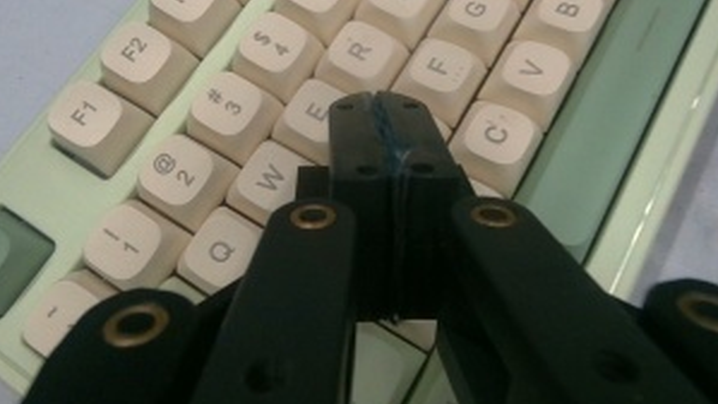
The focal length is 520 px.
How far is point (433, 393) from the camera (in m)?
0.10
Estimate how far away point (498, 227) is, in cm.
7.4
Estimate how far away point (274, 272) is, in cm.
6.5
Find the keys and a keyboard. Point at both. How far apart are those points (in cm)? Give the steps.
Keys: pixel (438, 73), depth ≈ 12.0 cm
Keyboard: pixel (666, 37), depth ≈ 11.8 cm
Gap across the image ≈ 5.3 cm
Depth gap = 12.0 - 11.8 = 0.2 cm
Distance = √(gap across the image² + depth gap²) = √(5.3² + 0.2²) = 5.3 cm
